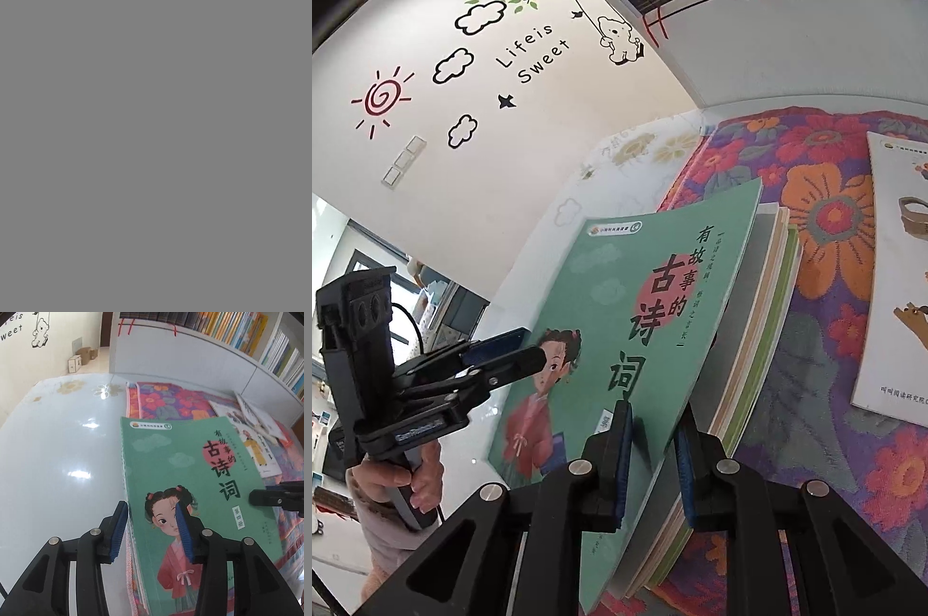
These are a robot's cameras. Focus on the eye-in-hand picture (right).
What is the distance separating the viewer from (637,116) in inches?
62.22

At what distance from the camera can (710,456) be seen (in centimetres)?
7.8

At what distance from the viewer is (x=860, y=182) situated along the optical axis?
144mm

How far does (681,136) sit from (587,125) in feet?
4.340

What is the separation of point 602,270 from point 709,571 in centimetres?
20.2

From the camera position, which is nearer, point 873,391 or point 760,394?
point 873,391

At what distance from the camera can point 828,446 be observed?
100mm

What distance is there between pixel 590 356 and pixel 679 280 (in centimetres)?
6.9

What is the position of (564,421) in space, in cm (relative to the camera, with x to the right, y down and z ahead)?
(-3.4, 6.6, 16.3)

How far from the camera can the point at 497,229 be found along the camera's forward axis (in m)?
1.300

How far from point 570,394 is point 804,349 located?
0.137 metres

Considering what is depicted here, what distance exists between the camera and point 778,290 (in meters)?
0.140

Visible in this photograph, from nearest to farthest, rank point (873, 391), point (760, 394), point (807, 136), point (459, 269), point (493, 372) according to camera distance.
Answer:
point (873, 391) < point (760, 394) < point (493, 372) < point (807, 136) < point (459, 269)

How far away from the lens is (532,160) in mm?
1297

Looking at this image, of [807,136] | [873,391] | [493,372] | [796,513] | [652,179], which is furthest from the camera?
[652,179]

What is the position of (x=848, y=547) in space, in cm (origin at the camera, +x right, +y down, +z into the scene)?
(5.3, 5.6, 3.5)

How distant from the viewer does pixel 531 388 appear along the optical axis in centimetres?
20.4

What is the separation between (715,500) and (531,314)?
0.351m

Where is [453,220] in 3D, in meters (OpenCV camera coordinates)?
(-0.772, -0.416, 1.164)

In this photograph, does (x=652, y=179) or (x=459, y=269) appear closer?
(x=652, y=179)

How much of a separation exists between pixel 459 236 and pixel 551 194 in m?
0.505

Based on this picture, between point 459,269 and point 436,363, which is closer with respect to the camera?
point 436,363

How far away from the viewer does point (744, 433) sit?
0.133m
